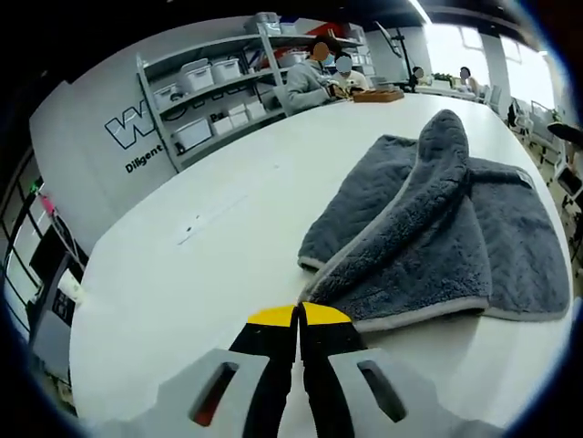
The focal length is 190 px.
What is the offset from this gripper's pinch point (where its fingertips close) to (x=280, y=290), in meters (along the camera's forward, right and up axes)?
(0.050, -0.012, -0.017)

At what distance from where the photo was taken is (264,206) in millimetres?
302

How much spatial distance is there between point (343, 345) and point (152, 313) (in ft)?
0.817

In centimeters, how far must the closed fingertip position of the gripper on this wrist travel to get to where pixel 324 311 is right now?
3.7

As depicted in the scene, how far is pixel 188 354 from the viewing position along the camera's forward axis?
133 millimetres

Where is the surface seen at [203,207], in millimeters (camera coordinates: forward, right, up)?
(371, -191, 24)

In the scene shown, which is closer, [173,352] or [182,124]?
[173,352]

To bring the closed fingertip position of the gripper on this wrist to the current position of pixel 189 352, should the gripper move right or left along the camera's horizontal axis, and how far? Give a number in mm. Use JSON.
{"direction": "left", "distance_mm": 101}

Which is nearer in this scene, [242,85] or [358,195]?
[358,195]

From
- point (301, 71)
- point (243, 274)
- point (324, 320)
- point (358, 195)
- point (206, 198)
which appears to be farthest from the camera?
point (301, 71)

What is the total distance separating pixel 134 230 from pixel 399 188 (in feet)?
2.142

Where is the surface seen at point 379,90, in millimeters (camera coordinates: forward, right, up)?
(1011, 577, 875)

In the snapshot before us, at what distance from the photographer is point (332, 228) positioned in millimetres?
189

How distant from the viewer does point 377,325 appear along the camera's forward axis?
0.335 ft

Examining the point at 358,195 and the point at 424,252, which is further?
the point at 358,195

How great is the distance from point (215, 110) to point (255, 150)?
7.193 ft

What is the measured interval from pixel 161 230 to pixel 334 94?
1266 mm

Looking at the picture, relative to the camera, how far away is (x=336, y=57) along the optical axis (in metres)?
1.637

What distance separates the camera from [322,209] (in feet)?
0.829

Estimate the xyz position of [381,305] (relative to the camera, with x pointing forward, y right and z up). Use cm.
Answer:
(10.8, 5.6, -5.6)

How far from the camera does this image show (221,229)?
0.285 metres

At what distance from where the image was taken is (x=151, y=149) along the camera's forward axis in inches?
68.83

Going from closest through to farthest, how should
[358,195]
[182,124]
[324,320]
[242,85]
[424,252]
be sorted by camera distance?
[324,320]
[424,252]
[358,195]
[182,124]
[242,85]

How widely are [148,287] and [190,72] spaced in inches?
78.60

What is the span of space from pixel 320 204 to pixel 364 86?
7.594 ft

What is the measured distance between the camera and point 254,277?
0.195 meters

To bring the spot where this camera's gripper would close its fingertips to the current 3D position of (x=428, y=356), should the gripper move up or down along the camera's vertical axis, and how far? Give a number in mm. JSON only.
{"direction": "down", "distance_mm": 48}
